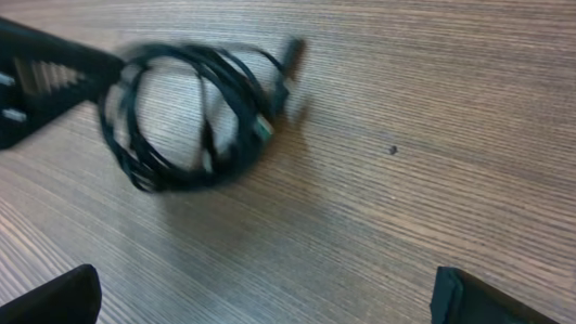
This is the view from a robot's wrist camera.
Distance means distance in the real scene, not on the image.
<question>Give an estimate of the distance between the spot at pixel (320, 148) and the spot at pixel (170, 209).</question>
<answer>Around 0.130m.</answer>
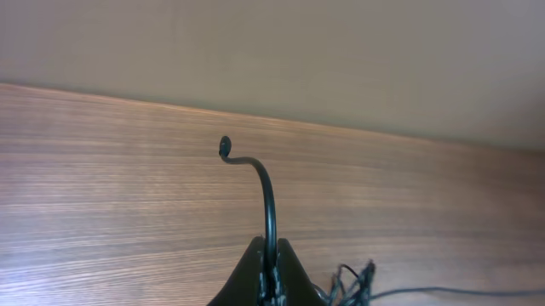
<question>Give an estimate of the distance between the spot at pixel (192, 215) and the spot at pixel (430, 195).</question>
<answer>Around 0.443m.</answer>
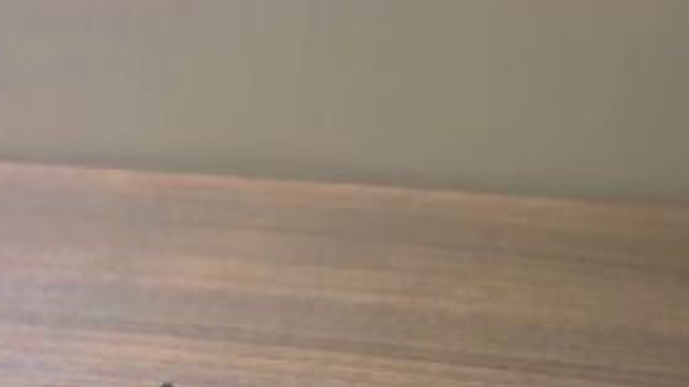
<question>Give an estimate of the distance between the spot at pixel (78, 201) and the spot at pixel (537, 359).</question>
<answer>Around 0.403m.</answer>
